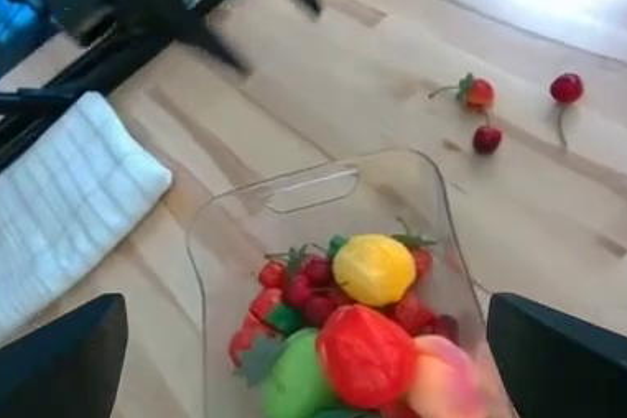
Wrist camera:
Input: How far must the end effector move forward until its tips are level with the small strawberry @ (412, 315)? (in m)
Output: Around 0.222 meters to go.
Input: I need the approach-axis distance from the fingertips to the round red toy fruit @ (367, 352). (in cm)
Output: About 16.9 centimeters along the axis.
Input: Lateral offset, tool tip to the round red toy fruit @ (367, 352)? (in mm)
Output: For the round red toy fruit @ (367, 352): 44 millimeters right.
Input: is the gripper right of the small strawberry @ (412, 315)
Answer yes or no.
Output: No.
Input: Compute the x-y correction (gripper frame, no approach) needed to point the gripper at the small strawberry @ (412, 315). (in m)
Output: The in-plane displacement from the gripper axis to the small strawberry @ (412, 315) amounts to 0.083 meters right and 0.129 meters down.
